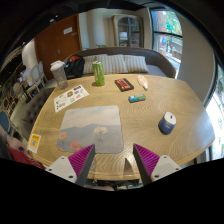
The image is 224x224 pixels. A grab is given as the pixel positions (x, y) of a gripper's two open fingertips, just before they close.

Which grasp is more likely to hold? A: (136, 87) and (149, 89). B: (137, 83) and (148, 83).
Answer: B

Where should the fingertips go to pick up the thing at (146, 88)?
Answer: [[137, 82], [148, 83]]

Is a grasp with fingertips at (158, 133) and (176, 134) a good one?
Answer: No

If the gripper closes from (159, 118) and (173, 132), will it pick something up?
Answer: Yes

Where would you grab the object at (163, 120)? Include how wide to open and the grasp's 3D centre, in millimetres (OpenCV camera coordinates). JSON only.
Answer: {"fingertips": [[159, 118], [174, 130]], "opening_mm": 87, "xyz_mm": [223, 51, 302]}

